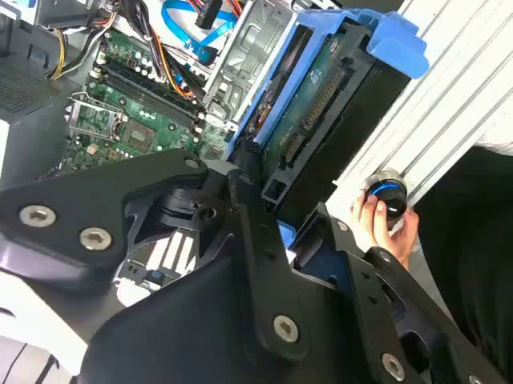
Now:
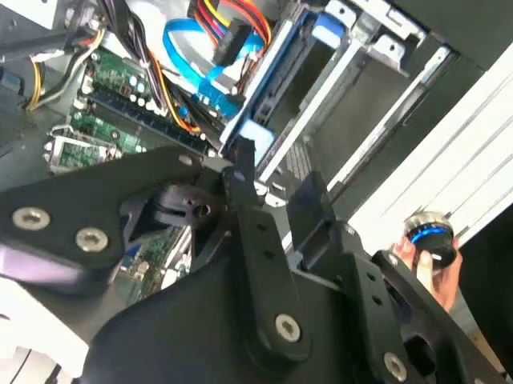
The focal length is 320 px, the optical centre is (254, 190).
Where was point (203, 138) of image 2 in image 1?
[194, 102]
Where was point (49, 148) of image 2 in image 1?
[69, 110]
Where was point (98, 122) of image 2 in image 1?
[108, 91]
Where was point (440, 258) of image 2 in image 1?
[395, 211]
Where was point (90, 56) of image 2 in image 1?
[103, 34]
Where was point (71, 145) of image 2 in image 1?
[87, 108]
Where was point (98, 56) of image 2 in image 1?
[110, 35]
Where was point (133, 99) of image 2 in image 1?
[138, 70]
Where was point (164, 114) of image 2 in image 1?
[163, 81]
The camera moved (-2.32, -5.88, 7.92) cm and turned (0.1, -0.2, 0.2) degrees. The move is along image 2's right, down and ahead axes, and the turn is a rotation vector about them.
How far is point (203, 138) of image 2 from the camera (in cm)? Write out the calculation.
Match in image 1: (194, 102)
Lens distortion: small
With the camera's turn undone = (194, 102) rotated by (-0.1, 0.2, -0.2) degrees = (195, 103)
Parallax in y = 103 − 138 = -35 px
Pixels from centre = 103 − 190 = -87 px
Depth = (focal length × move down − pixels from centre × move ahead) ÷ parallax = (320 × (-5.88) − (-87) × 7.92) ÷ (-35) = (-1881.6 − (-689.04)) ÷ (-35) = -1192.56 ÷ (-35) = 34.1 cm
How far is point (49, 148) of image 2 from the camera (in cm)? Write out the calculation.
Match in image 1: (69, 110)
Lens distortion: small
With the camera's turn undone = (69, 110) rotated by (-0.1, 0.2, -0.2) degrees = (70, 111)
Parallax in y = 111 − 148 = -37 px
Pixels from centre = 111 − 190 = -79 px
Depth = (focal length × move down − pixels from centre × move ahead) ÷ parallax = (320 × (-5.88) − (-79) × 7.92) ÷ (-37) = (-1881.6 − (-625.68)) ÷ (-37) = -1255.92 ÷ (-37) = 33.9 cm
